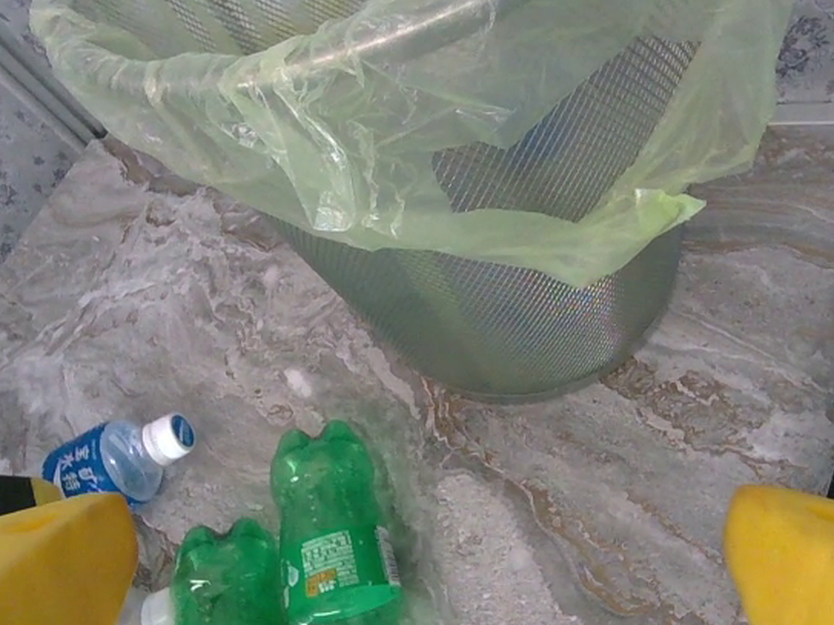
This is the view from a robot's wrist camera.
(1) In a y-up frame laid over the photo, is the y component of the offset vector from the blue-labelled bottle at (120, 456) toward the green bottle at (341, 582) positive or negative?
a) positive
b) negative
Solution: b)
(2) Should a hand pushing the green bottle at (341, 582) toward the gripper rest on its right side, camera's view?
a) yes
b) no
Solution: b)
(3) After an up-down flip of the picture, where would the green bottle at (341, 582) sit relative to the blue-labelled bottle at (120, 456): right or left?
a) right
b) left
Solution: a)
(4) If detections are sorted by top-left-origin y in descending order, which comes first, the green bottle at (341, 582) or the blue-labelled bottle at (120, 456)?
a) the blue-labelled bottle
b) the green bottle
Solution: b)
